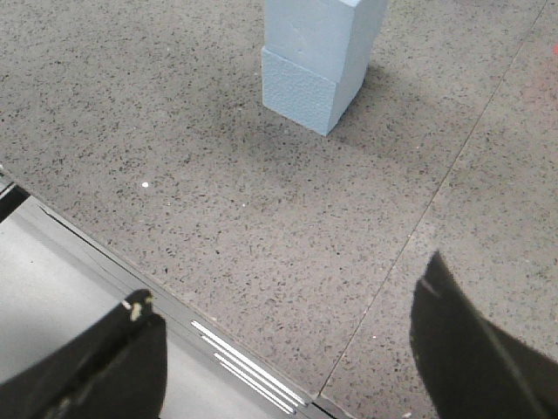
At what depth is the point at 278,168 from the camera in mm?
321

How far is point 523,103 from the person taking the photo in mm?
356

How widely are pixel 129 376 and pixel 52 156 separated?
274 mm

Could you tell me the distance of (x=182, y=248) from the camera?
28.9cm

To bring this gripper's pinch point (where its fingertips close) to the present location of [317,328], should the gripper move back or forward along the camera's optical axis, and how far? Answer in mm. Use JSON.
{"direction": "forward", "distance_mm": 150}

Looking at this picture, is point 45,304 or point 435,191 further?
point 45,304

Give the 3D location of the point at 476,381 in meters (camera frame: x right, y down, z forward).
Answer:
(0.038, 0.034, 0.081)

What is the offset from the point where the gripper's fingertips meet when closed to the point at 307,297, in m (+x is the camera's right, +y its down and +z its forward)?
(0.017, 0.031, 0.159)

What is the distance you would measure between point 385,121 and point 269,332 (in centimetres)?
18.8

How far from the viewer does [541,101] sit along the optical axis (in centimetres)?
35.7

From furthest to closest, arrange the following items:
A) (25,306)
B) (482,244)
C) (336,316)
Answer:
(25,306)
(482,244)
(336,316)

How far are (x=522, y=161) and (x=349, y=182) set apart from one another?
0.441ft

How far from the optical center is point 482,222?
0.303m

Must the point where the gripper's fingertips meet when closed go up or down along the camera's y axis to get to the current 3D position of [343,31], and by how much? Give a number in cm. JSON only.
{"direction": "up", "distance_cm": 12.9}

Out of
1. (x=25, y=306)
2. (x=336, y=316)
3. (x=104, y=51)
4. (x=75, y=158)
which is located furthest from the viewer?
(x=25, y=306)

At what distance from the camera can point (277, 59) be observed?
297mm

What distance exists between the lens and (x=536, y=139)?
0.339 metres

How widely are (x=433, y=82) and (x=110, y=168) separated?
0.888ft

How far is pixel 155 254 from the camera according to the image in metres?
0.287

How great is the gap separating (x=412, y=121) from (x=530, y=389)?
30.1cm

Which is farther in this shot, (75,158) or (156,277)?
(75,158)

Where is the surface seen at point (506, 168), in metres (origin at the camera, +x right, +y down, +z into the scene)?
(0.173, -0.023, 0.325)

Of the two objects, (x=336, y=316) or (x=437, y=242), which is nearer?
(x=336, y=316)

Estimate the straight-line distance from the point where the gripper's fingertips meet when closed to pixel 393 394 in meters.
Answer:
0.168

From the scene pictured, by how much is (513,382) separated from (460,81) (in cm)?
34.5

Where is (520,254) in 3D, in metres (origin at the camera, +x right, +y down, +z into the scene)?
(0.165, 0.037, 0.292)

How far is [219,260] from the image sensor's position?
0.286 m
